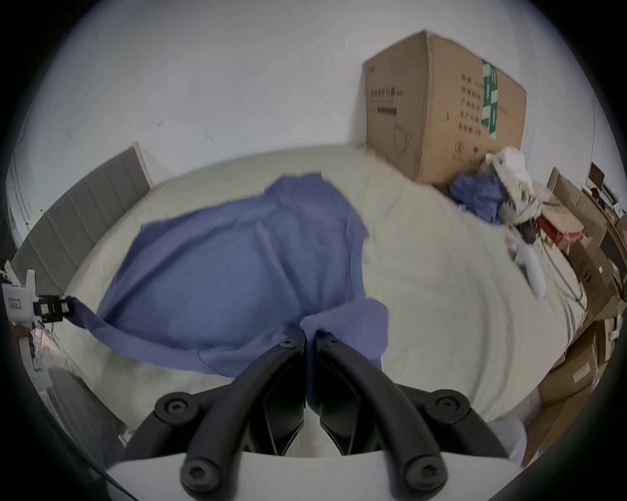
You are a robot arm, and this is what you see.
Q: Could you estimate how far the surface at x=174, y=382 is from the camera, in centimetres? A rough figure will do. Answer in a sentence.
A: The depth is 17 cm.
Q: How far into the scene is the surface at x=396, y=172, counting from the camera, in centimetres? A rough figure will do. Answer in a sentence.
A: That's 58 cm.
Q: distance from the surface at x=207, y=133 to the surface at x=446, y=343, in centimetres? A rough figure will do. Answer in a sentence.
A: They're about 133 cm apart.
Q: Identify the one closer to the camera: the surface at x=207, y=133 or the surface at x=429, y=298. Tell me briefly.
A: Going with the surface at x=429, y=298.
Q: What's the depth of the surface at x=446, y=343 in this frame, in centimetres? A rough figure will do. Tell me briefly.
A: About 18 cm.
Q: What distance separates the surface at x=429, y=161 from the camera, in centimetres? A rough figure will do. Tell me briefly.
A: Somewhere near 46 cm.
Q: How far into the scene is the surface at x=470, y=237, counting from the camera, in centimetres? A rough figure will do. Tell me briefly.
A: 31 cm from the camera.
